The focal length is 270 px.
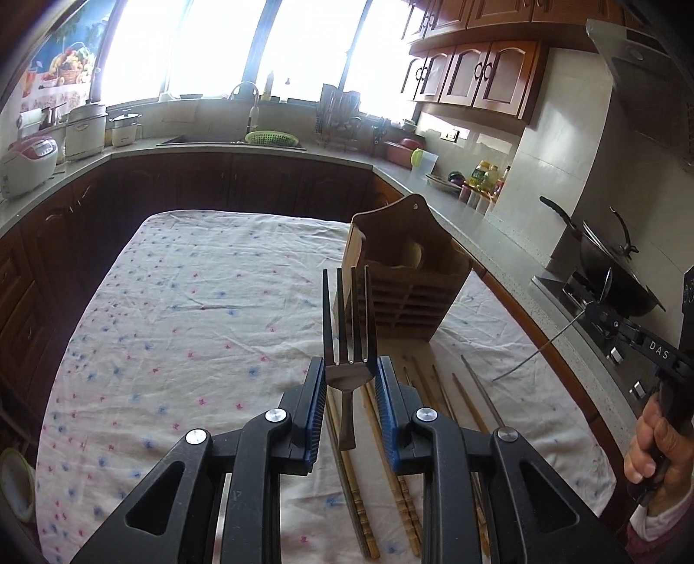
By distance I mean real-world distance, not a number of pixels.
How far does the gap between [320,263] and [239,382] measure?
0.906 feet

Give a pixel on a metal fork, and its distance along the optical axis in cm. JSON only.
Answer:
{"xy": [350, 375], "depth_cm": 12.2}

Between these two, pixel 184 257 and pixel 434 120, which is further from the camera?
pixel 434 120

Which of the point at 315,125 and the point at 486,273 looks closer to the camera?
the point at 486,273

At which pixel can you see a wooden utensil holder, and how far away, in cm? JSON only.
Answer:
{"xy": [404, 286], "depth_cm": 31.0}

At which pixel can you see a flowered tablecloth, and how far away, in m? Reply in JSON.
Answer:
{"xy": [182, 304], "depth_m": 0.313}

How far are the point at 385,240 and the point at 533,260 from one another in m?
0.688

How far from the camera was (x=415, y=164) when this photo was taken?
1.299 metres

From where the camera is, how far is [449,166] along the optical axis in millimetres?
1493

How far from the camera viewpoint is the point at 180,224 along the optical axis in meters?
0.465

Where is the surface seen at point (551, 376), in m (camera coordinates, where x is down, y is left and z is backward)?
(0.151, -0.379, -0.383)

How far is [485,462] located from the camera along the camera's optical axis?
6.0 centimetres

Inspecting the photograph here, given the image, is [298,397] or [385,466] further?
[385,466]

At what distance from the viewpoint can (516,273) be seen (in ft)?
1.901

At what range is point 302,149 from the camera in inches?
48.04

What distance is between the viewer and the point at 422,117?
5.659 ft

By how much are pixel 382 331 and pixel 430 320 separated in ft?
0.224

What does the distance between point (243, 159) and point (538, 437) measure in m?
1.420

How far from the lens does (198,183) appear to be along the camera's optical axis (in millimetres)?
1080

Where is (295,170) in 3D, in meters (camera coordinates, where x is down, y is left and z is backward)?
(-0.627, 0.277, -1.196)
